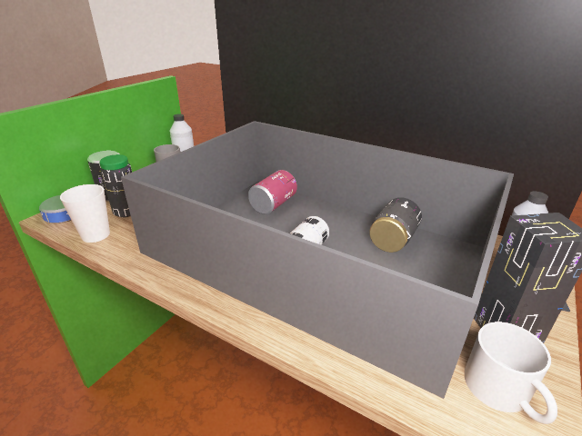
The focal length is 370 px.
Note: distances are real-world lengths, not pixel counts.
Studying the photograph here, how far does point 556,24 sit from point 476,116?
0.792ft

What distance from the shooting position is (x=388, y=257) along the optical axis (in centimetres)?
74.8

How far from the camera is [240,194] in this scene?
0.97 m

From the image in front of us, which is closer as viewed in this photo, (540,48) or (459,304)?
(459,304)

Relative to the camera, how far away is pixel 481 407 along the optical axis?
48.3 cm

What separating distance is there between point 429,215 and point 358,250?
0.599ft

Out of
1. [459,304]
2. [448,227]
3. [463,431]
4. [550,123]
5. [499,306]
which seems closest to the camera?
[459,304]

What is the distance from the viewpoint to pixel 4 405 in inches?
44.15

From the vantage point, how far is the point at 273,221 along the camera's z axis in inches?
33.97

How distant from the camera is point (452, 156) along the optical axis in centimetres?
103.3

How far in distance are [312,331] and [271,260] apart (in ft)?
0.43

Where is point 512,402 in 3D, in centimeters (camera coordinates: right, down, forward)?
(27.7, 23.1, 46.7)

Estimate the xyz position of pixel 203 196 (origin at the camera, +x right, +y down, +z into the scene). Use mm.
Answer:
(-203, -50, 866)

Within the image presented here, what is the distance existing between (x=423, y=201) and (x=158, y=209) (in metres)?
0.54

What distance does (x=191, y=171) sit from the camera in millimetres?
810

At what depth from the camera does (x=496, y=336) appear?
518mm

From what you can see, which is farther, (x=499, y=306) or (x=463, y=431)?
(x=499, y=306)

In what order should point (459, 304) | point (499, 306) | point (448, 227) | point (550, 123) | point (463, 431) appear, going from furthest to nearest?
point (550, 123) > point (448, 227) > point (499, 306) > point (463, 431) > point (459, 304)

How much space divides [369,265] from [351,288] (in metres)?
0.05

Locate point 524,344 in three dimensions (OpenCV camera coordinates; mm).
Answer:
(313, 170, 502)

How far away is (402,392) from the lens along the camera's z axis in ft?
1.64

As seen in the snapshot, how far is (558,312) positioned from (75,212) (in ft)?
2.78
